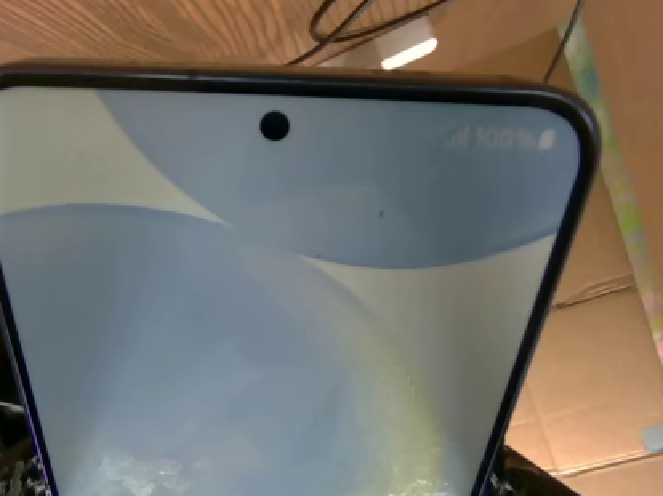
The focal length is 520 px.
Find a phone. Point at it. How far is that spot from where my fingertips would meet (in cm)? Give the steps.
Where the fingertips would meet: at (268, 465), depth: about 9.5 cm
Phone: at (277, 234), depth: about 6.6 cm
Ahead = object depth - fingertip depth = 6.6 - 9.5 = -2.9 cm
Right of the fingertips: about 0.1 cm
Down from the fingertips: about -4.0 cm
Straight-line distance = sqrt(ahead^2 + right^2 + down^2) = sqrt((-2.9)^2 + 0.1^2 + (-4.0)^2) = 4.9 cm
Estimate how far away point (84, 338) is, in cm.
7.3
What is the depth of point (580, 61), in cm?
83.7
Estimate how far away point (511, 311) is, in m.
0.070
